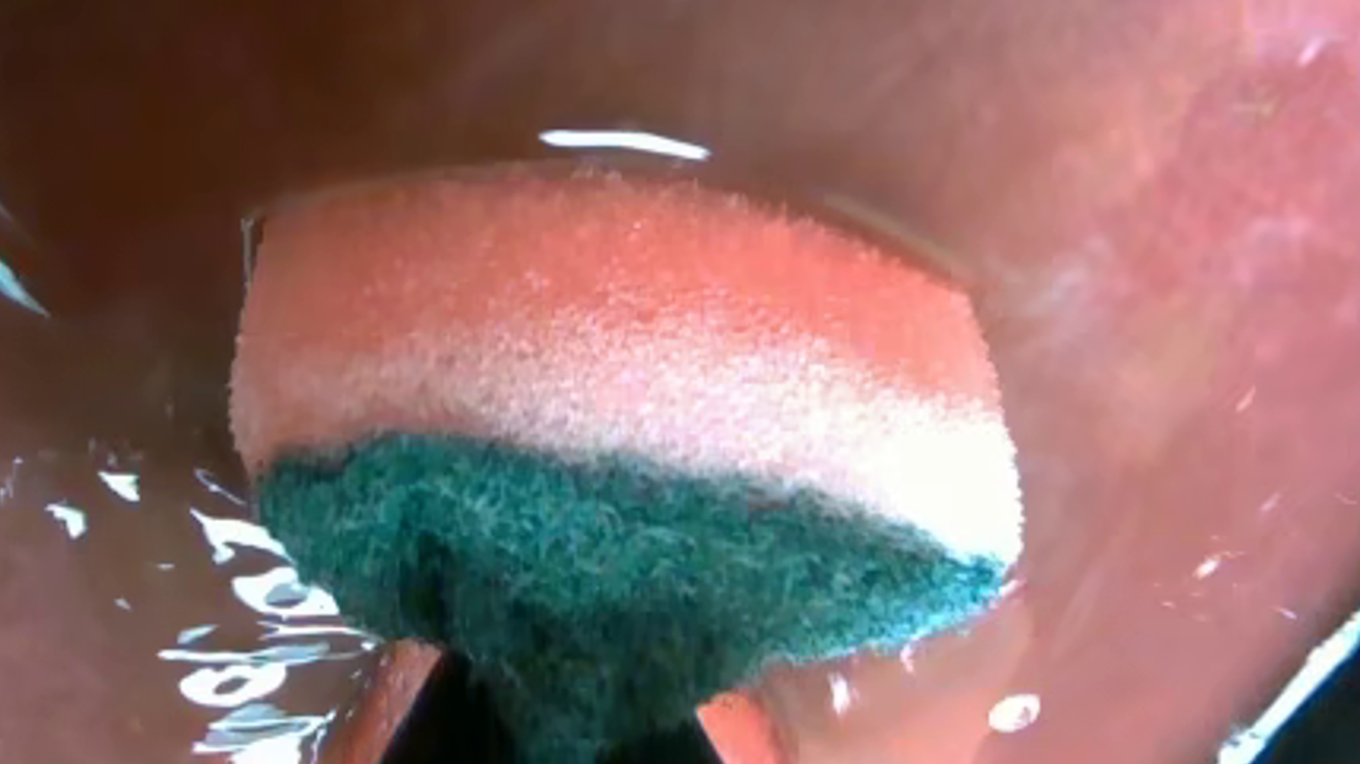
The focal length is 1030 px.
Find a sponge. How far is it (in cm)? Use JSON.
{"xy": [619, 416], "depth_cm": 6.7}
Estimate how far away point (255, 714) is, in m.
0.102
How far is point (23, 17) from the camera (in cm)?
6.6
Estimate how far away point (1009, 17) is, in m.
0.074
